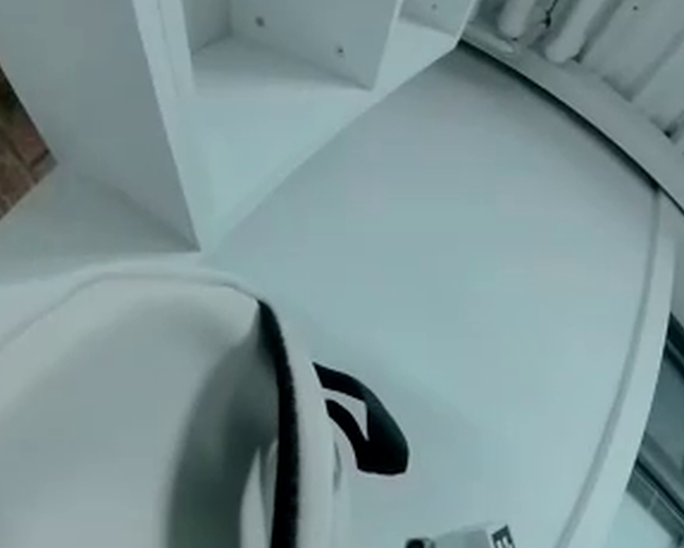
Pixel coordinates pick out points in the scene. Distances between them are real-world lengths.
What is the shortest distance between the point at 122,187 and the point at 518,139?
1.156m

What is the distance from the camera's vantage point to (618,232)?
1042mm

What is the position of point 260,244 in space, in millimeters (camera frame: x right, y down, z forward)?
(-163, -64, 750)

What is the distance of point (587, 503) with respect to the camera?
0.571 m

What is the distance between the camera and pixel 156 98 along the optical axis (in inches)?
8.15

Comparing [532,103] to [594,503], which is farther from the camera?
[532,103]

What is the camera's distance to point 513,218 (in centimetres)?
93.6

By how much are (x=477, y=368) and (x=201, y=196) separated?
60.5 cm

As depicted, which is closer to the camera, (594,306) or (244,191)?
(244,191)

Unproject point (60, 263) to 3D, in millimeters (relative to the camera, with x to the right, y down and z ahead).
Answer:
(-279, -30, 315)

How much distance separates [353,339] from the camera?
67.4cm

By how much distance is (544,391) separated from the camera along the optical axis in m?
0.697

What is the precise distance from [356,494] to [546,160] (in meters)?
1.129

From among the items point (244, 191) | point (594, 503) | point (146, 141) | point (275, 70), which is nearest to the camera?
point (146, 141)

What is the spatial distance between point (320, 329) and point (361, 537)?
1.258 feet

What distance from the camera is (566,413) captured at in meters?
0.683

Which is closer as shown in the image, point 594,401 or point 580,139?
point 594,401

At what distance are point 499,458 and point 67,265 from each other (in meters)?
0.743

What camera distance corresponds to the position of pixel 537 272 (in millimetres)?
860

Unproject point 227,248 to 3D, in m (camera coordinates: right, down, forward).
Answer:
(-0.229, -0.057, 0.733)

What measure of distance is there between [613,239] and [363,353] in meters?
0.900

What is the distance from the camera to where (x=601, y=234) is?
1.009m

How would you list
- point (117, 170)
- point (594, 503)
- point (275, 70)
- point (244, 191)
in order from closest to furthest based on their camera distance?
point (117, 170)
point (244, 191)
point (275, 70)
point (594, 503)
